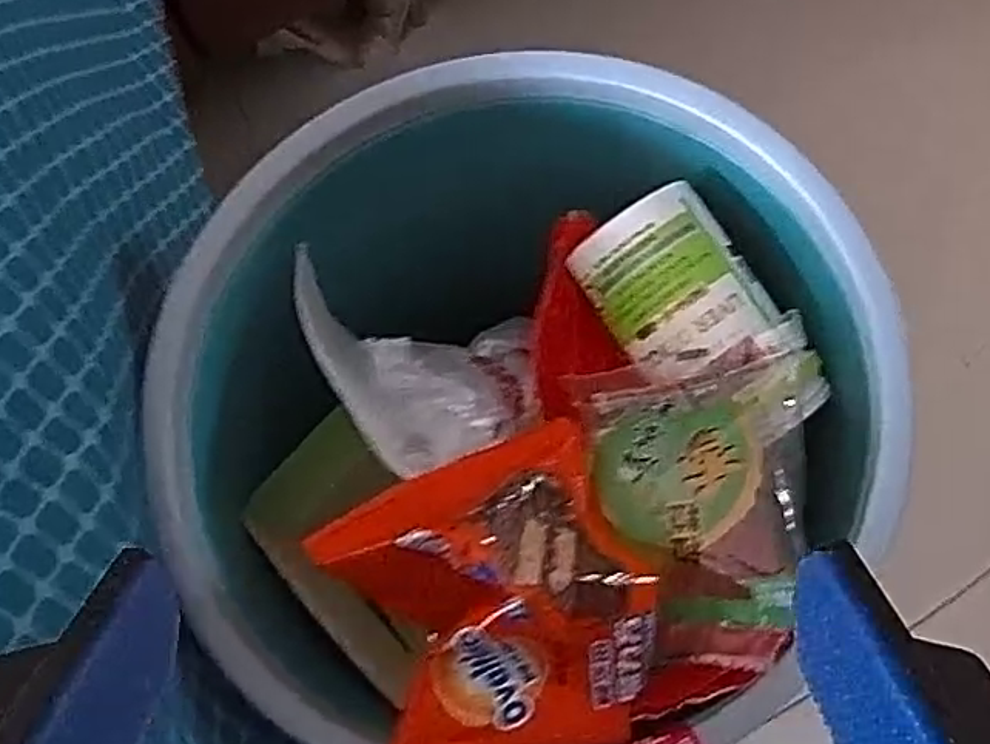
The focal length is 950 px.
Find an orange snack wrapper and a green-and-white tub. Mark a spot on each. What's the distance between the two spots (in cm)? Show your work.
Orange snack wrapper: pixel (500, 633), depth ≈ 23.1 cm
Green-and-white tub: pixel (654, 261), depth ≈ 29.7 cm
Offset across the image ≈ 10.9 cm
Depth offset = 29.7 - 23.1 = 6.6 cm
Distance = √(offset across the image² + depth offset²) = √(10.9² + 6.6²) = 12.7 cm
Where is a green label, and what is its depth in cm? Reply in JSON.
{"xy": [686, 462], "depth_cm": 26.3}
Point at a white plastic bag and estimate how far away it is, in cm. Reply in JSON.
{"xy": [407, 383], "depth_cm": 28.6}
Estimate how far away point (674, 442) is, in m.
0.268
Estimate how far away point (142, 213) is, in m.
0.336
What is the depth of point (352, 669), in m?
0.291
